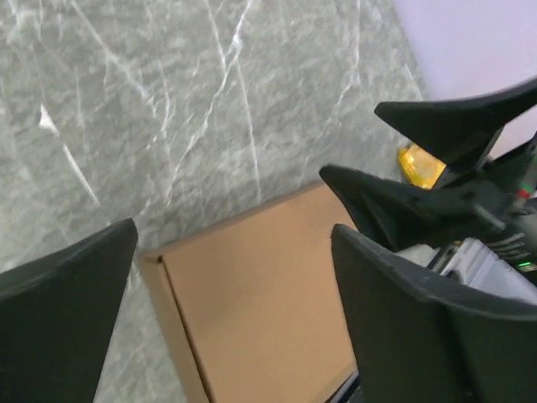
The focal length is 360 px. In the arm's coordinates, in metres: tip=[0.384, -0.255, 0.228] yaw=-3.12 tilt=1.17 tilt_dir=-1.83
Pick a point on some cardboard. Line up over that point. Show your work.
Cardboard: pixel (245, 298)
Where the gripper would land: (114, 245)
Error right in the picture ≈ 0.100 m
Error up in the picture ≈ -0.044 m
Picture right, in the arm's axes = (cos(yaw), sin(yaw)) = (cos(-3.12), sin(-3.12)) = (-1.000, -0.022)
Picture up, in the arm's axes = (-sin(yaw), cos(yaw)) = (0.022, -1.000)
Move = error right × picture right + error up × picture up = 0.100 × (-1.000, -0.022) + (-0.044) × (0.022, -1.000) = (-0.101, 0.042) m
Target = tip + move = (0.384, -0.255) + (-0.101, 0.042) = (0.283, -0.213) m
Distance to move = √((-0.101)² + 0.042²) = 0.109 m
Lined up already (within 0.02 m)? 0.109 ≥ 0.02, so no
